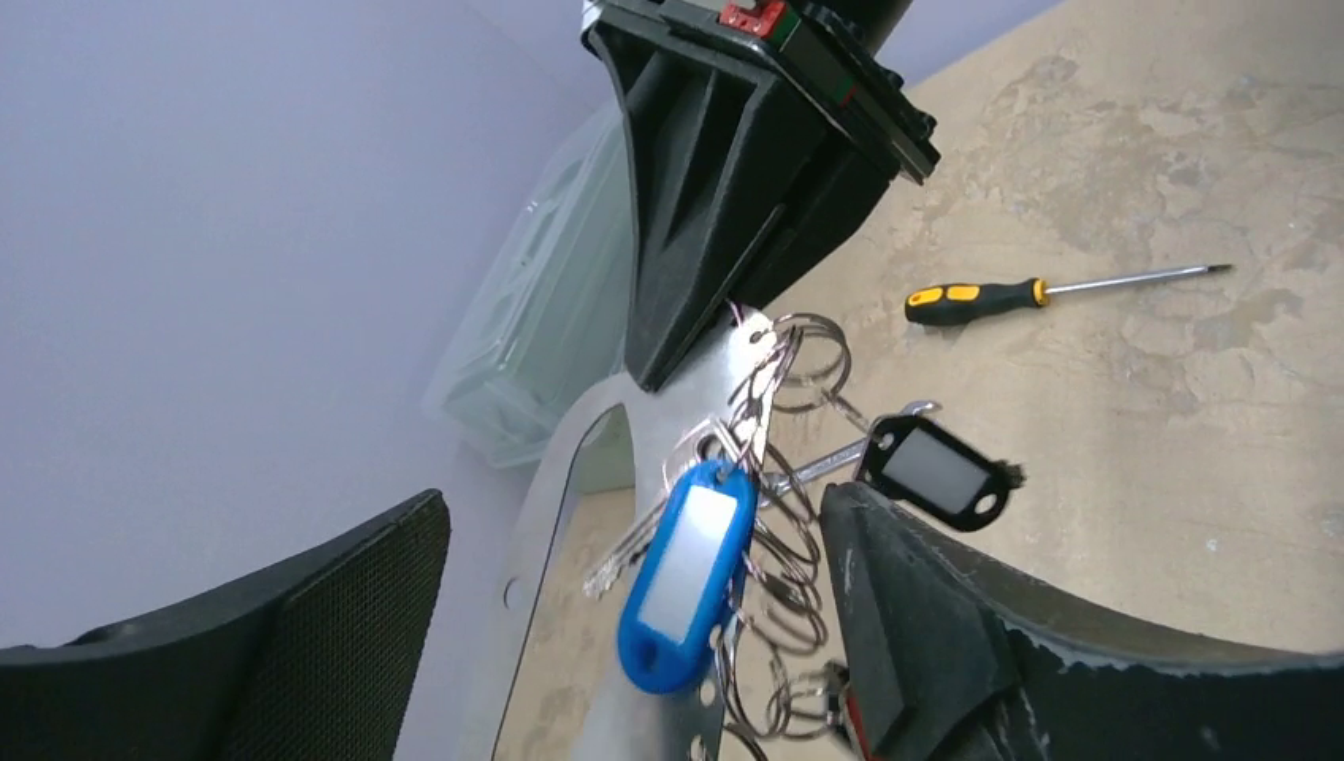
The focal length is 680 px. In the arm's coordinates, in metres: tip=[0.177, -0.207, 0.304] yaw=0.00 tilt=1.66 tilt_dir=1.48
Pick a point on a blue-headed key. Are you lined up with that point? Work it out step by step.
Blue-headed key: at (685, 576)
Where the gripper would land if lowered straight down: (686, 522)
Gap right in the image ≈ -0.005 m
Gap up in the image ≈ -0.010 m
Image right, in the arm's axes = (cos(yaw), sin(yaw)) = (cos(0.00), sin(0.00)) = (1.000, 0.000)
Image up, in the arm's axes = (-sin(yaw), cos(yaw)) = (0.000, 1.000)
Move = gap right · image right + gap up · image up = -0.005 · (1.000, 0.000) + (-0.010) · (0.000, 1.000) = (-0.005, -0.010) m
New position = tip + move = (0.177, -0.207) + (-0.005, -0.010) = (0.172, -0.217) m
Distance to move = √((-0.005)² + (-0.010)²) = 0.011 m
Lined up (within 0.02 m)? 0.011 < 0.02, so yes
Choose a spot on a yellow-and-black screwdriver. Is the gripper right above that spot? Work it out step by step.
Yellow-and-black screwdriver: at (1046, 289)
Where the gripper would land if lowered straight down: (686, 522)
Gap right in the image ≈ 0.079 m
Gap up in the image ≈ 0.288 m
Image right, in the arm's axes = (cos(yaw), sin(yaw)) = (cos(0.00), sin(0.00)) = (1.000, 0.000)
Image up, in the arm's axes = (-sin(yaw), cos(yaw)) = (0.000, 1.000)
Move = gap right · image right + gap up · image up = 0.079 · (1.000, 0.000) + 0.288 · (0.000, 1.000) = (0.079, 0.288) m
New position = tip + move = (0.177, -0.207) + (0.079, 0.288) = (0.256, 0.081) m
Distance to move = √(0.079² + 0.288²) = 0.299 m
Lined up (within 0.02 m)? 0.299 ≥ 0.02, so no
